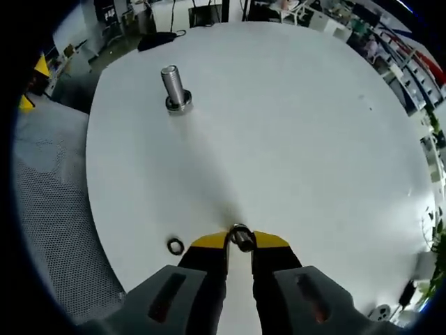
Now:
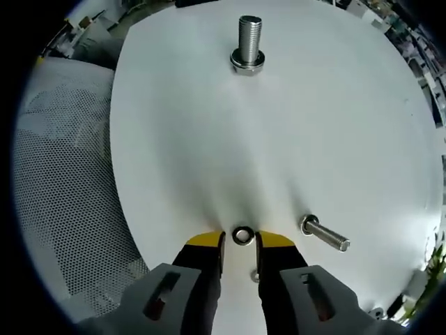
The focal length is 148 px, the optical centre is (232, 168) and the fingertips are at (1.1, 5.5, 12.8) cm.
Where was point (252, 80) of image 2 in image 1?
[185, 118]
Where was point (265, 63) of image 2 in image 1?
[192, 100]
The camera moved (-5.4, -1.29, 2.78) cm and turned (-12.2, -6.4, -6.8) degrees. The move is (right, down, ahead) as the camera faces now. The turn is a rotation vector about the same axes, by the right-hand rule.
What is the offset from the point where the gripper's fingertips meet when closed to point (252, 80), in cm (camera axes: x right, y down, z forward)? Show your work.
Same point in image 1: (185, 118)
Lens distortion: too large to triangulate
Depth ≈ 13.6 cm
Right of the camera ≈ 2.1 cm
Down from the camera ≈ -9.3 cm
Offset = (right, down, depth) − fingertips = (2.1, -9.3, 13.6) − (1.1, 5.5, 12.8) = (1.0, -14.8, 0.8) cm
Between the fingers? no
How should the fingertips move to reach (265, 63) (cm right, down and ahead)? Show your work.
Same point in image 1: (192, 100)
Lens distortion: too large to triangulate
Depth ≈ 13.8 cm
Right of the camera ≈ 3.8 cm
Down from the camera ≈ -12.2 cm
Offset = (right, down, depth) − fingertips = (3.8, -12.2, 13.8) − (1.1, 5.5, 12.8) = (2.7, -17.7, 1.0) cm
Between the fingers? no
